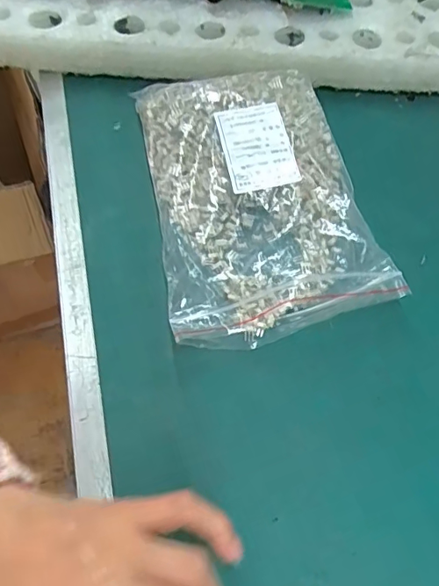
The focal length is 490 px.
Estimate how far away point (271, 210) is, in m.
0.352
